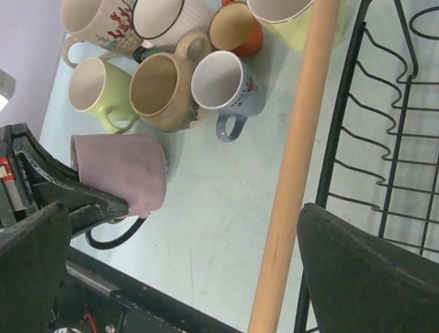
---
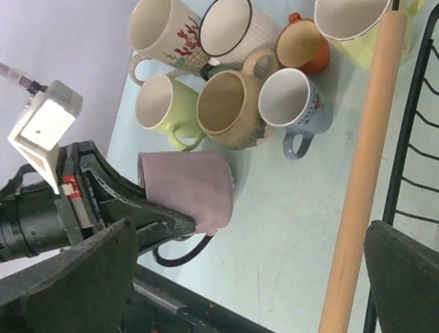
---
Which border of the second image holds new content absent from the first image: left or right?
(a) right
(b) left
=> (b)
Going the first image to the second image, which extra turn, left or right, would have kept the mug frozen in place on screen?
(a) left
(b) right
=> (b)
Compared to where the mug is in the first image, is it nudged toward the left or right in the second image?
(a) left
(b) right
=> (b)
